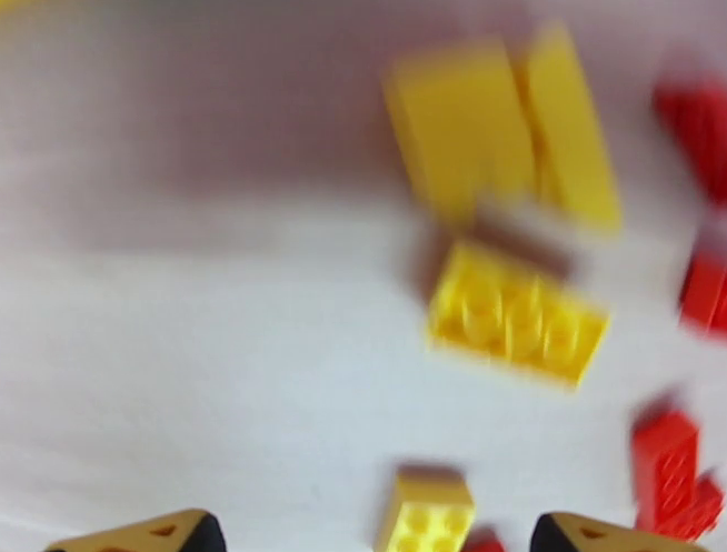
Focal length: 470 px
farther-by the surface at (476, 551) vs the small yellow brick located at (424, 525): 1.0 inches
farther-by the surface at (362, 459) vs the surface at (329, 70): 1.4 inches
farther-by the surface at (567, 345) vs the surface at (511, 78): 1.2 inches
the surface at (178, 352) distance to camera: 6.3 inches
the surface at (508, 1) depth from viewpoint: 5.4 inches
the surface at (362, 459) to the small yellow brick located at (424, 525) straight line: 1.5 inches
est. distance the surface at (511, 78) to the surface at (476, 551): 8.0 inches
